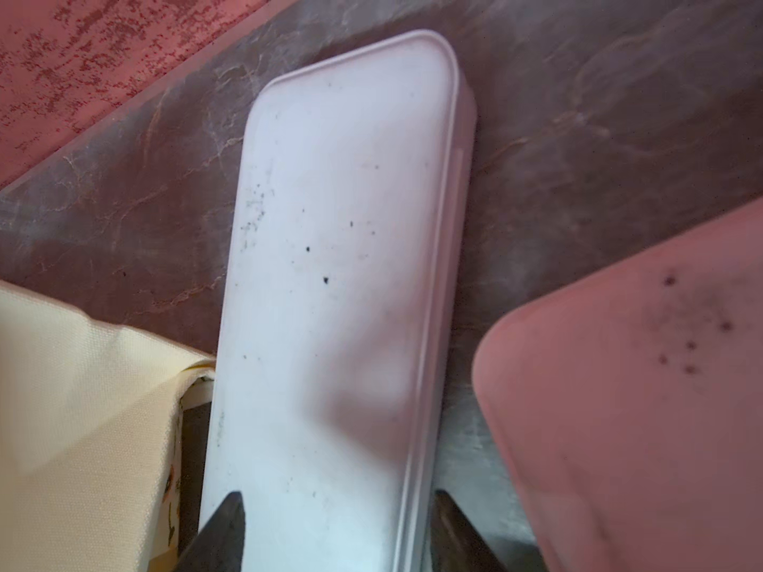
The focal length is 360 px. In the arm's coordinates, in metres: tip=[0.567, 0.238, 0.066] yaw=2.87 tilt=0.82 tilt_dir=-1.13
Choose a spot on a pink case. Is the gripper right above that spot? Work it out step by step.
Pink case: at (683, 415)
Going straight down, the gripper lands at: (363, 499)
Error right in the image ≈ 0.073 m
Error up in the image ≈ 0.030 m
Image right, in the arm's axes = (cos(yaw), sin(yaw)) = (cos(2.87), sin(2.87)) = (-0.963, 0.268)
Image up, in the arm's axes = (-sin(yaw), cos(yaw)) = (-0.268, -0.963)
Move = error right * image right + error up * image up = 0.073 * (-0.963, 0.268) + 0.030 * (-0.268, -0.963) = (-0.078, -0.009) m
Target = tip + move = (0.567, 0.238) + (-0.078, -0.009) = (0.489, 0.229) m
Length of the move = sqrt((-0.078)^2 + (-0.009)^2) = 0.079 m
Lined up (within 0.02 m)? 0.079 >= 0.02, so no
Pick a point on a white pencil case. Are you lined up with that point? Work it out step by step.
White pencil case: at (341, 277)
Going straight down, the gripper lands at: (363, 499)
Error right in the image ≈ -0.006 m
Error up in the image ≈ 0.064 m
Image right, in the arm's axes = (cos(yaw), sin(yaw)) = (cos(2.87), sin(2.87)) = (-0.963, 0.268)
Image up, in the arm's axes = (-sin(yaw), cos(yaw)) = (-0.268, -0.963)
Move = error right * image right + error up * image up = -0.006 * (-0.963, 0.268) + 0.064 * (-0.268, -0.963) = (-0.011, -0.063) m
Target = tip + move = (0.567, 0.238) + (-0.011, -0.063) = (0.556, 0.175) m
Length of the move = sqrt((-0.011)^2 + (-0.063)^2) = 0.064 m
Lined up (within 0.02 m)? 0.064 >= 0.02, so no
